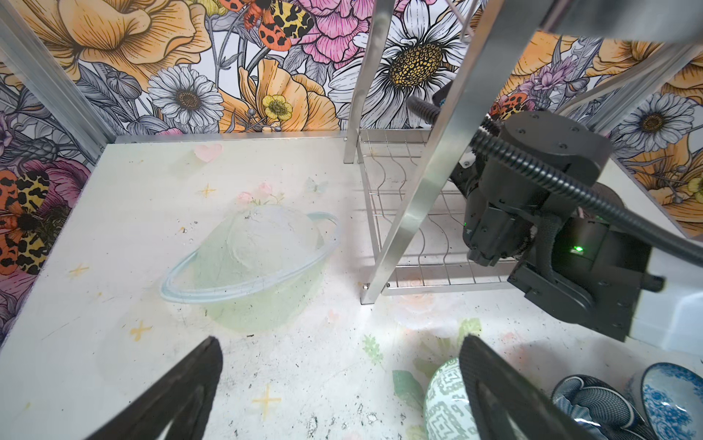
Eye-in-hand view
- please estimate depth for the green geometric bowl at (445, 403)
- 29.6 cm
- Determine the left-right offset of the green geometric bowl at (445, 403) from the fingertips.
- right by 12.5 cm
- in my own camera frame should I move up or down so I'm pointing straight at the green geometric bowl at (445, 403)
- down
